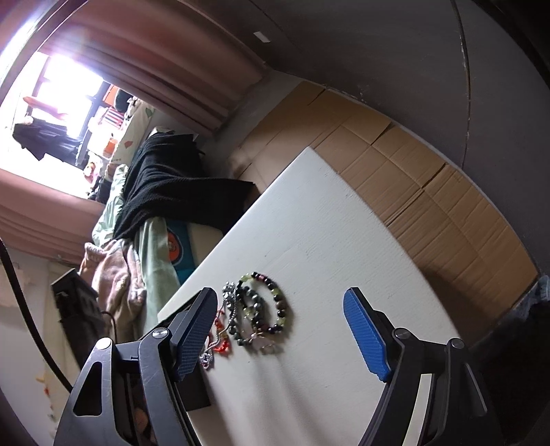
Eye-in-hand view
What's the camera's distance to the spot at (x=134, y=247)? 23.3 inches
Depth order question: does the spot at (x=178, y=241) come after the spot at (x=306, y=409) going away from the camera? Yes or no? yes
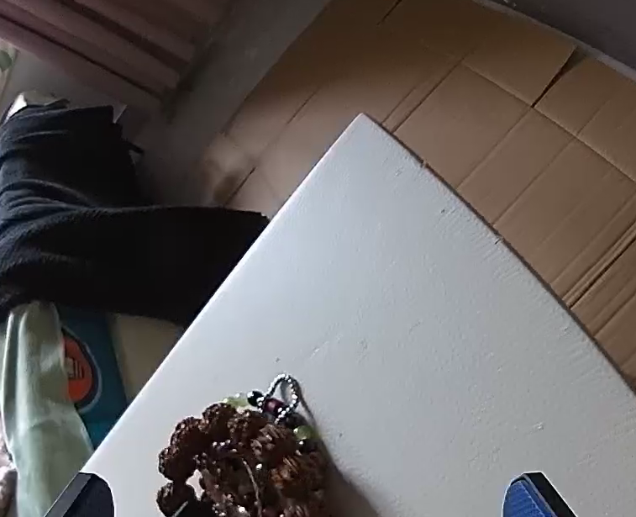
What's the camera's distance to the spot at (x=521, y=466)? 6.2 inches
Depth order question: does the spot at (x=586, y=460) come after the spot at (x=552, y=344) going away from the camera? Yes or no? no
